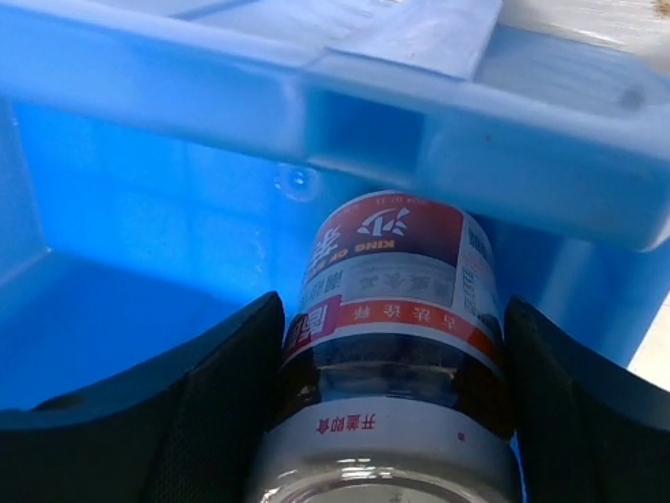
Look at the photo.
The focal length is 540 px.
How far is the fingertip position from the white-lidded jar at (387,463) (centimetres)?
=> 6.1
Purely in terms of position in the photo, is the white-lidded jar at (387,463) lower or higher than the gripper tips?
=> lower
